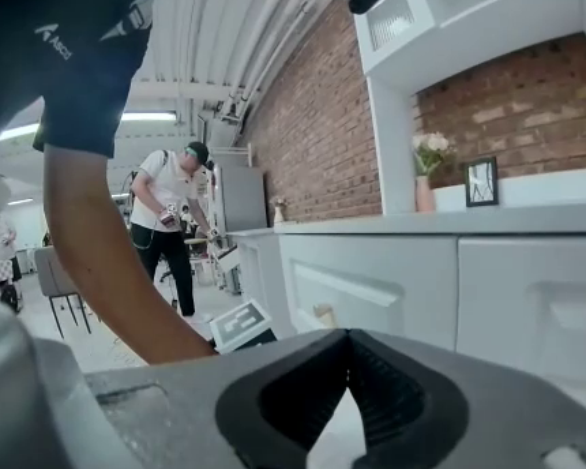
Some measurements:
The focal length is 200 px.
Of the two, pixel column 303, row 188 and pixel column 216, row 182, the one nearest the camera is pixel column 303, row 188.
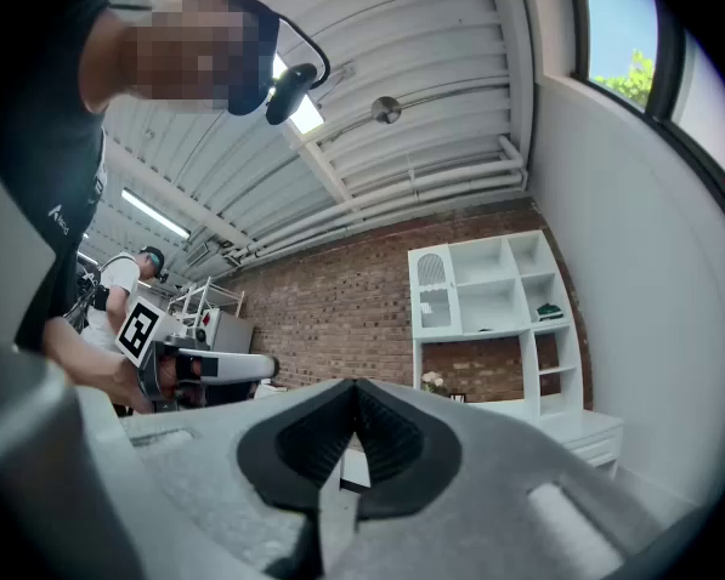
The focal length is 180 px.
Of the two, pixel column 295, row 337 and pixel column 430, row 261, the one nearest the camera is pixel column 430, row 261.
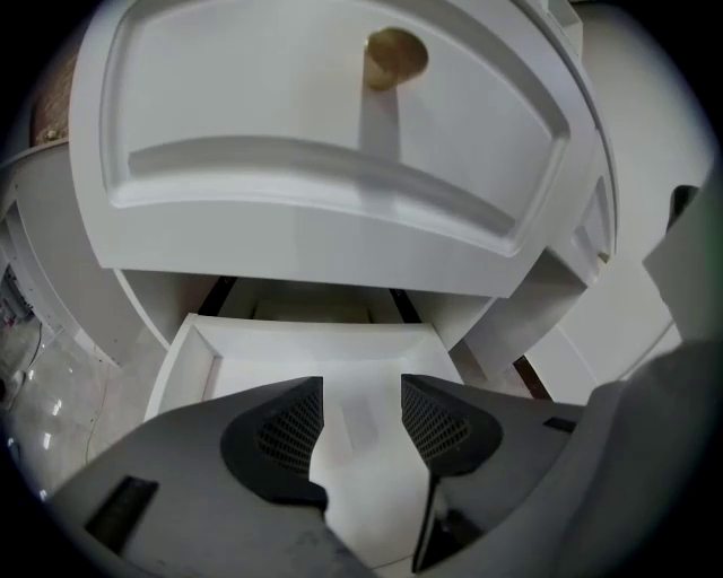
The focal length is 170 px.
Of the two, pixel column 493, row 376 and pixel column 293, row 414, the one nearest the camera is pixel column 293, row 414.
